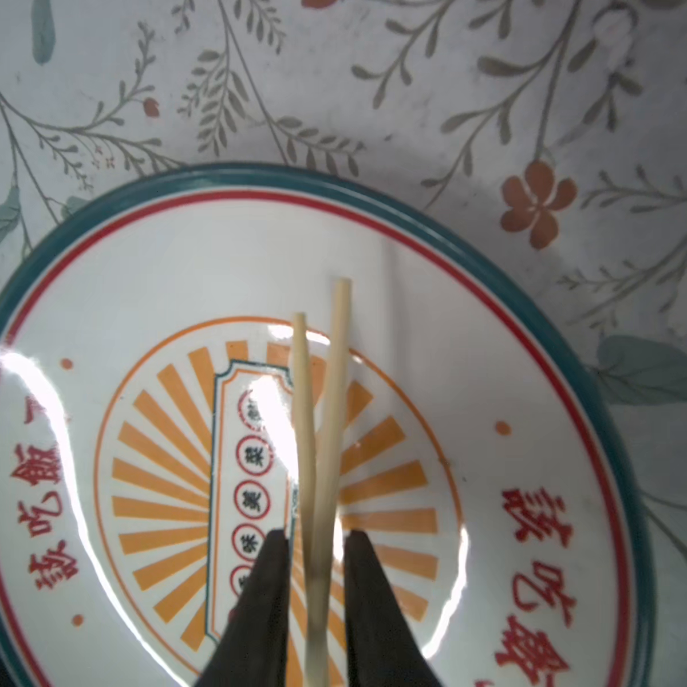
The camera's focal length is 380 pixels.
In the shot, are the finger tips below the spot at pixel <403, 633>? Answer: no
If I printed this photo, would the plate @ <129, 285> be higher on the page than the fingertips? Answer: yes
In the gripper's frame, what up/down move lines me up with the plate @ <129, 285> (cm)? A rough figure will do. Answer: 5 centimetres up
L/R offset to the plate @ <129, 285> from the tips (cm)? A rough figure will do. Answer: 6 centimetres to the left
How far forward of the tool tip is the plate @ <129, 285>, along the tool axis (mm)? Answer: 45 millimetres
